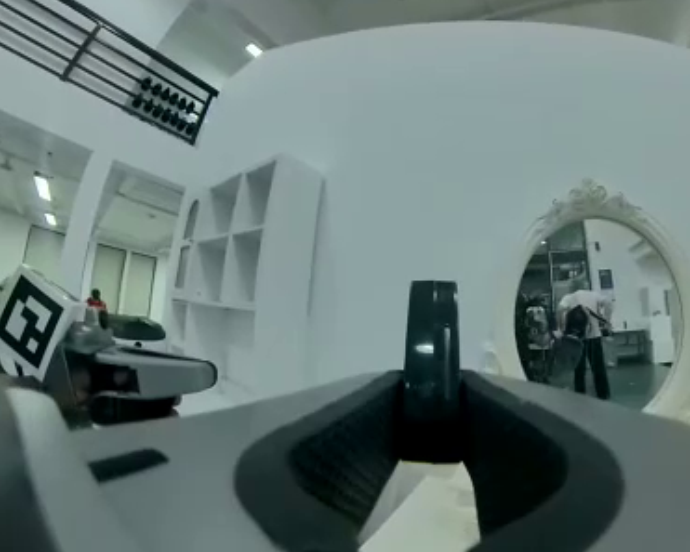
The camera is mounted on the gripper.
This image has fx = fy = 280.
<question>In three-dimensional space, how far apart are the point at (x=188, y=354) and the point at (x=670, y=201) in cm? Number only.</question>
<answer>216.0</answer>
<question>The point at (x=261, y=333) or the point at (x=313, y=309): which one is farther away from the camera?</question>
<answer>point at (x=313, y=309)</answer>
<question>Tell me if the point at (x=395, y=92) is beyond 90 cm from the camera.</question>
<answer>Yes</answer>
<question>Estimate how far from the lens the point at (x=188, y=354) is. Measure in cm. Number only.</question>
<answer>154.2</answer>
<question>How far back from the point at (x=670, y=201) is the point at (x=298, y=251) along the optical axis in cm? Number only.</question>
<answer>82.0</answer>
<question>Could you estimate how far the point at (x=389, y=110) is from the camera in cm? Number only.</question>
<answer>115.3</answer>
<question>dist the point at (x=395, y=92) to the point at (x=389, y=110) in cm? Number only.</question>
<answer>11.2</answer>
<question>How far apart are the point at (x=261, y=333) and the point at (x=313, y=309) in real space, point to point in cm? Number only.</question>
<answer>25.6</answer>
